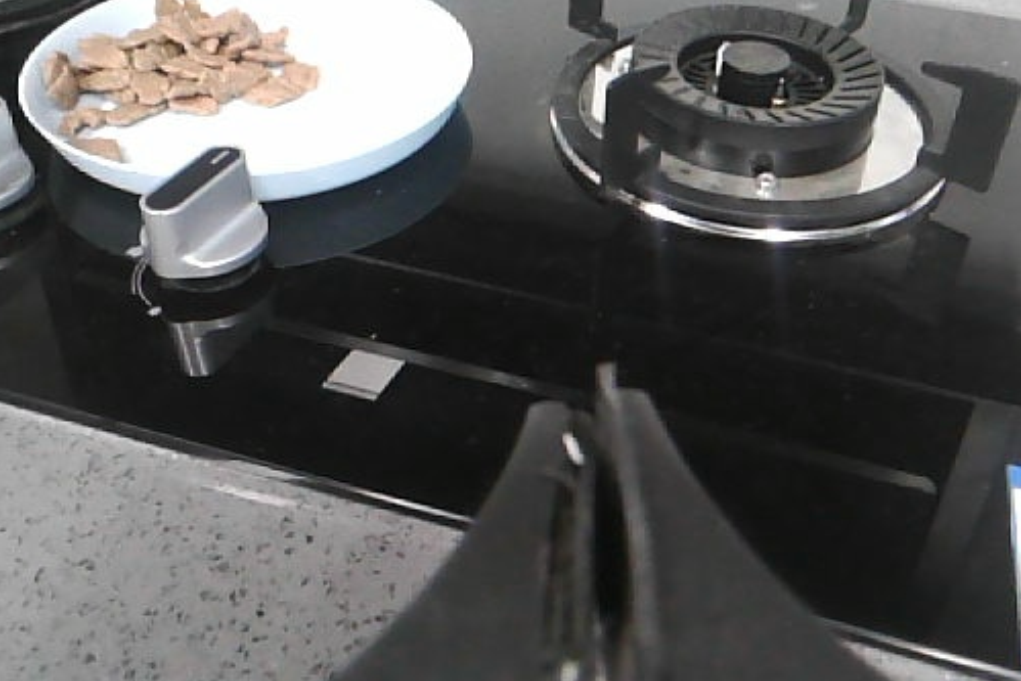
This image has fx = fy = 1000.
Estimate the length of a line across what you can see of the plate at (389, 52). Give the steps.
Physical size ≈ 17.8 cm
Edge pixels: (19, 83), (465, 83)
Size in pixels = 465 - 19 = 446 px
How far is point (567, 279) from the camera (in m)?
0.36
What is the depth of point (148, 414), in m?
0.30
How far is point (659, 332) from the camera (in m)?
0.34
